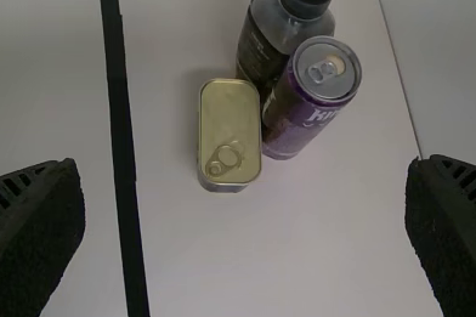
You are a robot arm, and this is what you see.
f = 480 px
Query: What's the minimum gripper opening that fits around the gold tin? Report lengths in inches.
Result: 2.2 inches
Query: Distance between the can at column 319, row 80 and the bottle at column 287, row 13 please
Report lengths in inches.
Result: 2.5 inches
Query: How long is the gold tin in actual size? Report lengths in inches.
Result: 4.1 inches
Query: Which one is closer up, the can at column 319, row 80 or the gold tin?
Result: the can
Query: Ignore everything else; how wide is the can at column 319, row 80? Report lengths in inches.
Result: 2.0 inches
